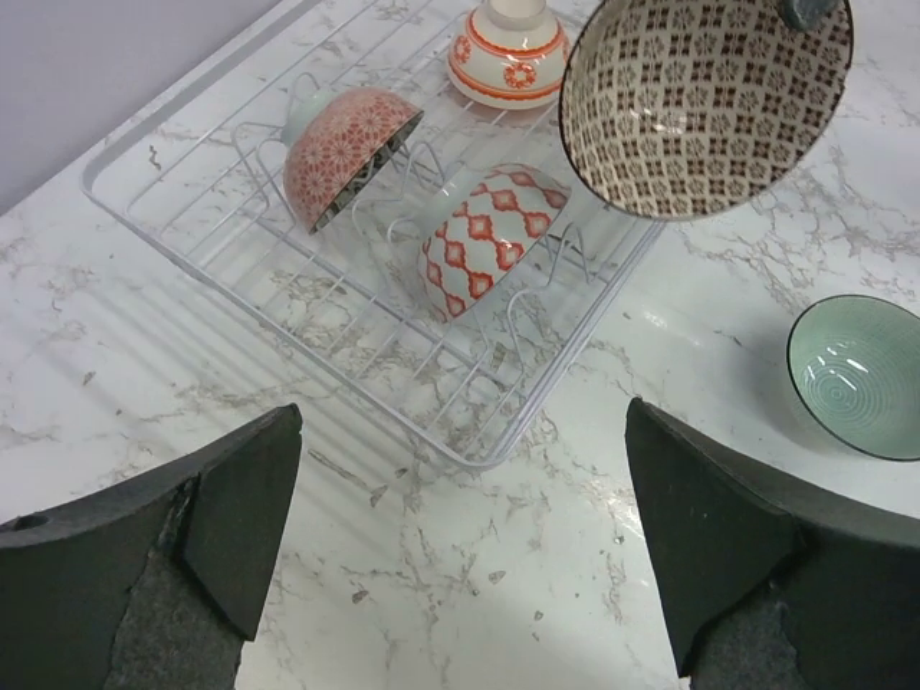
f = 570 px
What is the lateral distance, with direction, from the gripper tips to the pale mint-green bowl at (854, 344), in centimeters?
Right: 27.4 centimeters
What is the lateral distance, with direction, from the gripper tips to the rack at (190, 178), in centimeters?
Left: 23.4 centimeters
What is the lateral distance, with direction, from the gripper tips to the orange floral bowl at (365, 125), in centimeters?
Left: 6.0 centimeters
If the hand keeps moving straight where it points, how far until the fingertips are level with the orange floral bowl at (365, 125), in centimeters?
Approximately 24.0 centimeters
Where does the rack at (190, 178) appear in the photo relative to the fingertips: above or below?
Above
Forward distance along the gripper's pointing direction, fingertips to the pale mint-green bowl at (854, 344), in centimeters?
Approximately 17.1 centimeters
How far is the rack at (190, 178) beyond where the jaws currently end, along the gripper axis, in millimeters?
Approximately 334 millimeters
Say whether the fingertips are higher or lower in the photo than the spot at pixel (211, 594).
Higher
